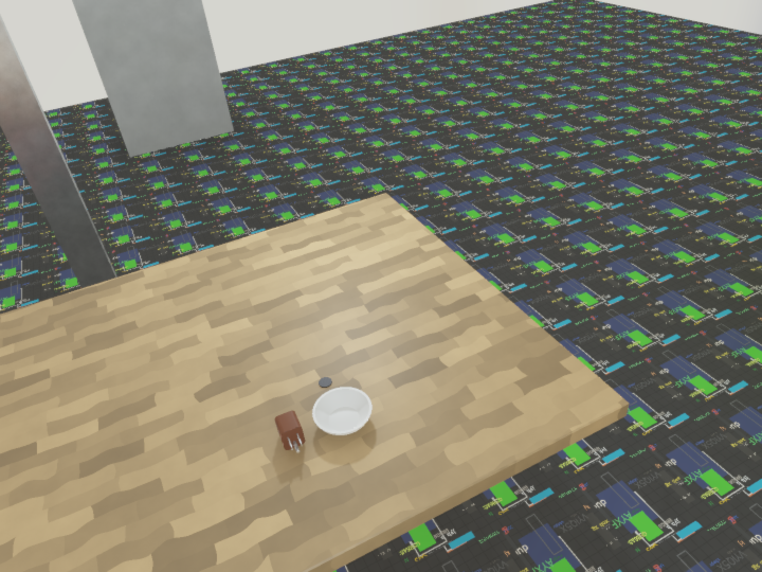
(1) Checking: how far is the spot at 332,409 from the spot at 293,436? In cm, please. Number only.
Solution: 7.6
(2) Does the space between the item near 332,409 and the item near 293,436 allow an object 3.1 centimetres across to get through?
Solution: No
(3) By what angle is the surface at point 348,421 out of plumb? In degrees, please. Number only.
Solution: 90
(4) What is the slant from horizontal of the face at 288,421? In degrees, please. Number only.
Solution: 1
